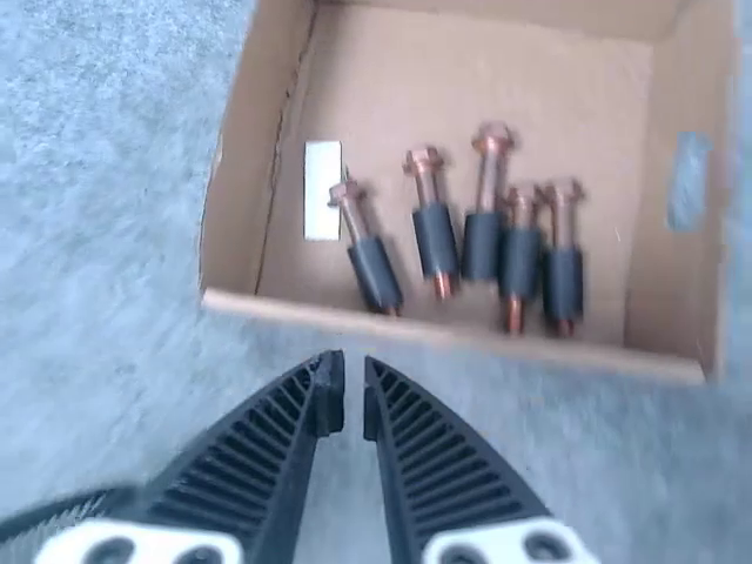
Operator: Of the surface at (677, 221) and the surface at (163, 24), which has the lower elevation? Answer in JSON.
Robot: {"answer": "surface at (163, 24)"}
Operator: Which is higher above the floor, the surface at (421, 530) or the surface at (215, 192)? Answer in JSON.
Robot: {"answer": "surface at (421, 530)"}
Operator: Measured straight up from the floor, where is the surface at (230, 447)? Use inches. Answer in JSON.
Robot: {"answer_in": 6}
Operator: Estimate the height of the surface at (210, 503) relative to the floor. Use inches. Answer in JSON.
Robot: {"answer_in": 7}
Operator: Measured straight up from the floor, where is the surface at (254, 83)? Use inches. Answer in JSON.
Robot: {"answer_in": 2}
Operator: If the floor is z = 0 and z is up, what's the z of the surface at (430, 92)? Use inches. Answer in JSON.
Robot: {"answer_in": 0}
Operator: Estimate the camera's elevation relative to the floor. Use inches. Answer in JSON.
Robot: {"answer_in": 10}
